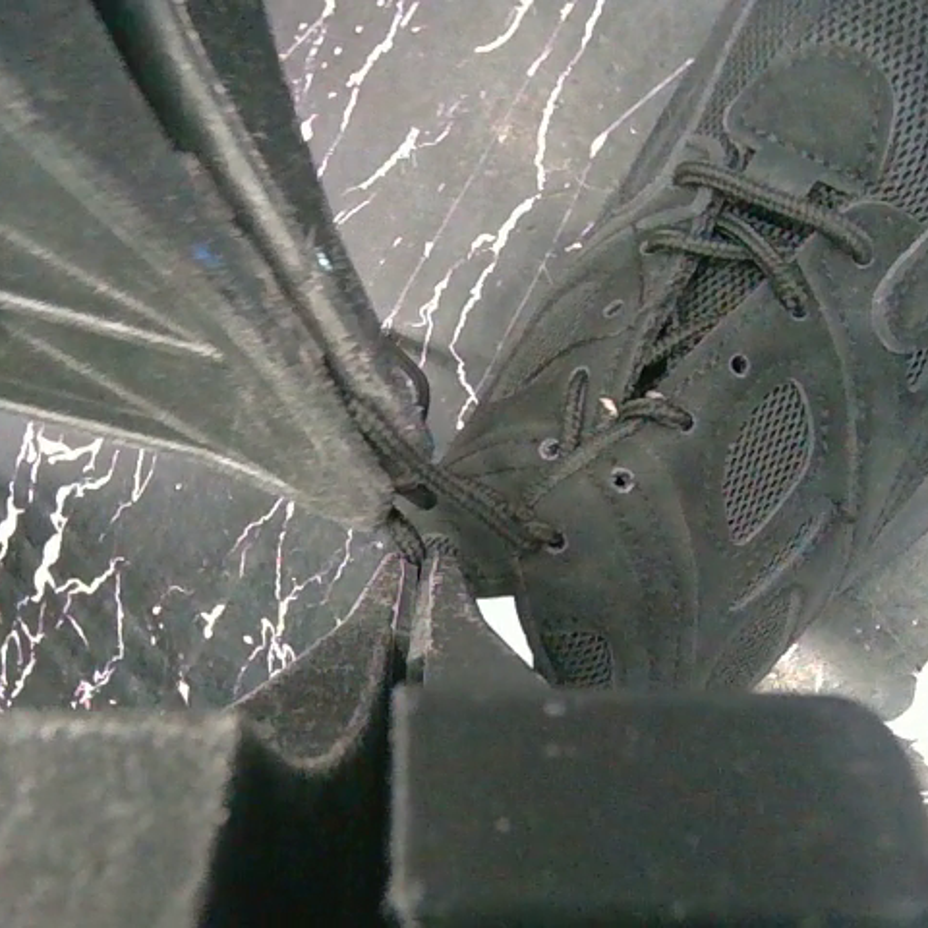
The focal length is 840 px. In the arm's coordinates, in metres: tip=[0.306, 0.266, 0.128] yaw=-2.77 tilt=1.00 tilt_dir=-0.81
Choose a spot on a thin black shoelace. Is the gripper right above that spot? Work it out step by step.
Thin black shoelace: pixel (424, 482)
Going straight down, the gripper lands at: (623, 537)
Gap right in the image ≈ 0.008 m, after correcting for the viewing angle (in raw pixels, the point is left of the landing spot)
Gap up in the image ≈ 0.016 m
Image right, in the arm's axes = (cos(yaw), sin(yaw)) = (cos(-2.77), sin(-2.77)) = (-0.932, -0.363)
Image up, in the arm's axes = (-sin(yaw), cos(yaw)) = (0.363, -0.932)
Move = gap right · image right + gap up · image up = 0.008 · (-0.932, -0.363) + 0.016 · (0.363, -0.932) = (-0.002, -0.018) m
New position = tip + move = (0.306, 0.266) + (-0.002, -0.018) = (0.304, 0.248) m
Distance to move = √((-0.002)² + (-0.018)²) = 0.018 m
Lined up (within 0.02 m)? 0.018 < 0.02, so yes
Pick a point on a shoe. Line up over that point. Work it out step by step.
Shoe: pixel (789, 348)
Going straight down, the gripper lands at: (623, 537)
Gap right in the image ≈ 0.057 m
Gap up in the image ≈ 0.040 m
Image right, in the arm's axes = (cos(yaw), sin(yaw)) = (cos(-2.77), sin(-2.77)) = (-0.932, -0.363)
Image up, in the arm's axes = (-sin(yaw), cos(yaw)) = (0.363, -0.932)
Move = gap right · image right + gap up · image up = 0.057 · (-0.932, -0.363) + 0.040 · (0.363, -0.932) = (-0.039, -0.058) m
New position = tip + move = (0.306, 0.266) + (-0.039, -0.058) = (0.267, 0.208) m
Distance to move = √((-0.039)² + (-0.058)²) = 0.070 m
Lined up before moving (within 0.02 m)? 0.070 ≥ 0.02, so no
